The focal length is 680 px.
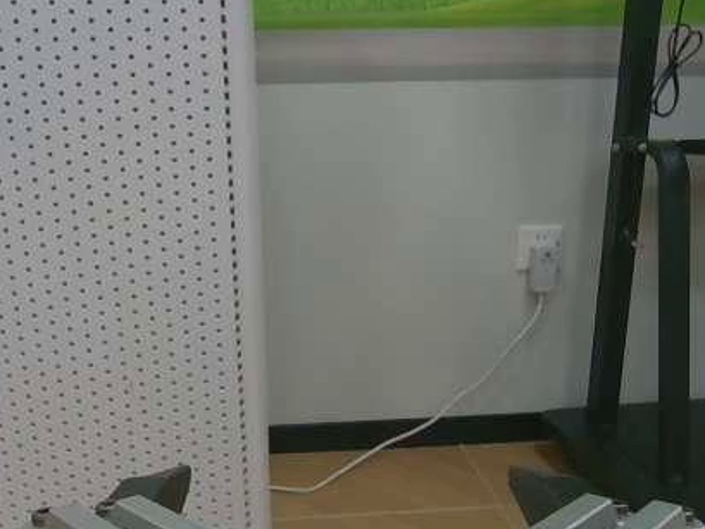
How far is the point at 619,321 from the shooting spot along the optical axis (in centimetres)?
119.4

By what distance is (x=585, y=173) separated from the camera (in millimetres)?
1283

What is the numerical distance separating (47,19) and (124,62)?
0.078 metres

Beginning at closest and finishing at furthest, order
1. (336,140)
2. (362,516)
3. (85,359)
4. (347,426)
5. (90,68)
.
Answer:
(90,68) < (85,359) < (362,516) < (336,140) < (347,426)

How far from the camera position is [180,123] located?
0.665 meters

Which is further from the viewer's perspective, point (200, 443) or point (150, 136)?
point (200, 443)

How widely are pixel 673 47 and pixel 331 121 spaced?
23.63 inches

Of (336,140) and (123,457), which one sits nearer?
(123,457)

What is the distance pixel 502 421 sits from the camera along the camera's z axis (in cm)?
135.4

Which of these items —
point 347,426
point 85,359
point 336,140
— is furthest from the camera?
point 347,426

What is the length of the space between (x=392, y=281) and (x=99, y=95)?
0.727 meters

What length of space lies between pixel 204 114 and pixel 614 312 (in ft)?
2.707

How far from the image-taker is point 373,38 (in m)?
1.190

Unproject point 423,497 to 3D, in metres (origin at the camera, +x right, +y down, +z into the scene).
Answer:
(0.122, 0.404, 1.154)

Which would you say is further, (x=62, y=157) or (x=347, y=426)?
(x=347, y=426)

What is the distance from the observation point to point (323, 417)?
1311mm

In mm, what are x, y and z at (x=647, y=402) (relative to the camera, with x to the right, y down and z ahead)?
(594, 280, 1380)

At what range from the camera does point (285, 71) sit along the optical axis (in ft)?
3.875

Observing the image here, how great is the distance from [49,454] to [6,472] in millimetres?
53

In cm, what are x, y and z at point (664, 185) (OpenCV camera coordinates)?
(45.6, -11.4, 103.0)

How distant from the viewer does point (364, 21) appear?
3.880ft

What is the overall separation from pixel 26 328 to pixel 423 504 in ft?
2.396

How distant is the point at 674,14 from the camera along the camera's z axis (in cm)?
125.0
